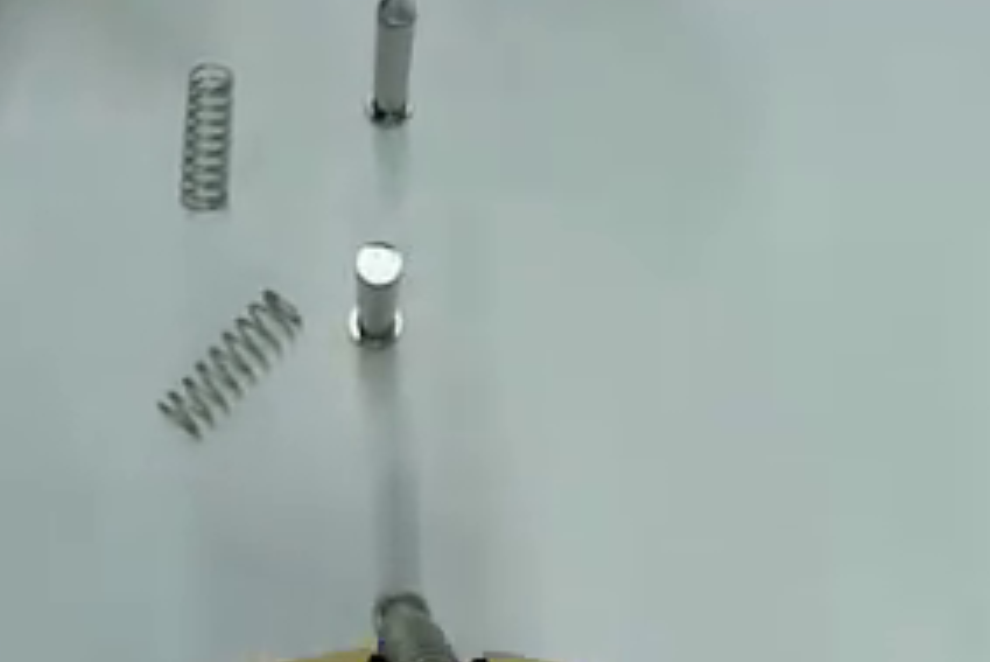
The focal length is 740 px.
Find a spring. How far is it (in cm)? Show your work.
Location: (264, 331)
Endpoints: (176, 425), (288, 305)
Span in the image = √((288 - 176)² + (425 - 305)²) = 164 px
Real span ≈ 5.3 cm
Depth = focal length × real span / span in the image = 740 × 5.3 / 164 = 23.9 cm
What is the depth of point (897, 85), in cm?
28.6
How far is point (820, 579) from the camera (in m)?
0.225
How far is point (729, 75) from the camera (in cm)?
27.6
